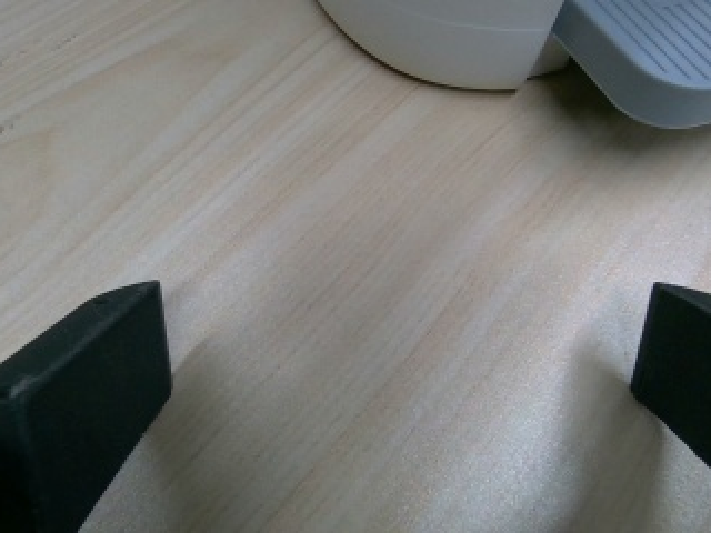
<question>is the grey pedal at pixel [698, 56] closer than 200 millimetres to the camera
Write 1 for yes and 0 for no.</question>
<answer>1</answer>
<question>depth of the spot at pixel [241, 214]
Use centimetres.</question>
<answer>11.8 centimetres</answer>
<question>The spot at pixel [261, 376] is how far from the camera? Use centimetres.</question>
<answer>10.0 centimetres</answer>
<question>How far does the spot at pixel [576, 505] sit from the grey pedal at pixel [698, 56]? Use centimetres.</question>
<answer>9.4 centimetres</answer>
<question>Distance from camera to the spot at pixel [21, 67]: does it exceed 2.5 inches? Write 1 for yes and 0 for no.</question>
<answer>1</answer>
